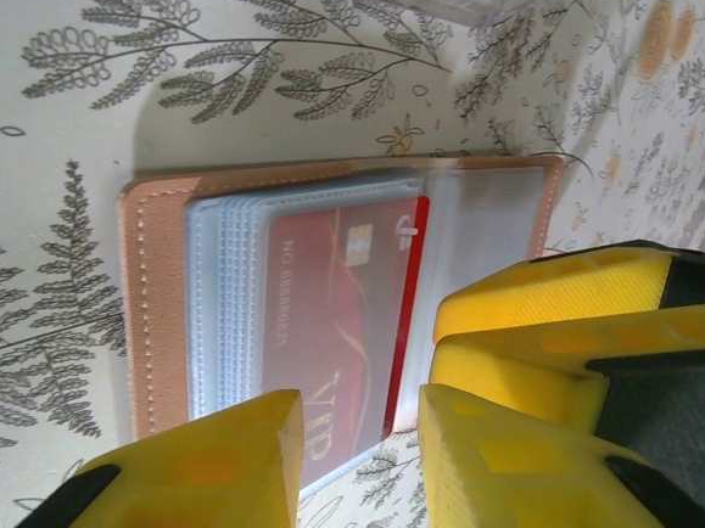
23 mm forward along the gripper axis — would that still leave it short of the red VIP credit card @ [339, 259]? yes
Estimate the vertical offset, in the gripper frame, from the end-effector axis to the red VIP credit card @ [339, 259]. up by 15 mm
